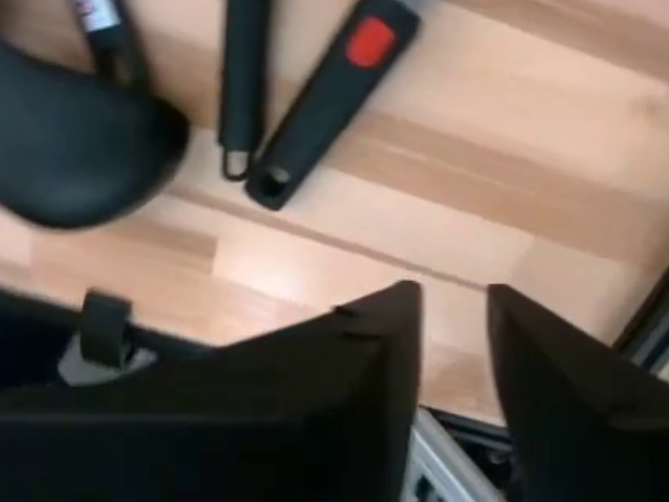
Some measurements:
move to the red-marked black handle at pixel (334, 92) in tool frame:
4 centimetres to the left, 3 centimetres up and 13 centimetres forward.
